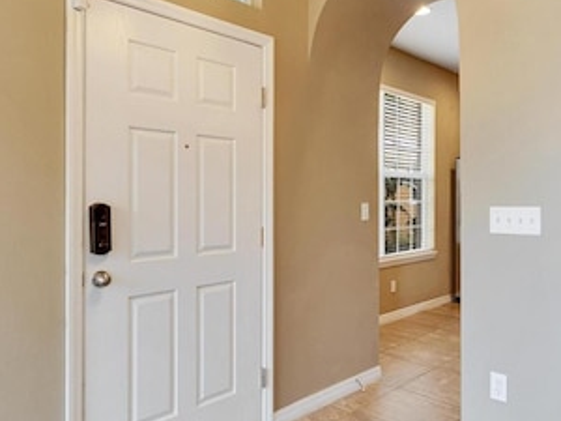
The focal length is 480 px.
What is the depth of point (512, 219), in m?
2.021
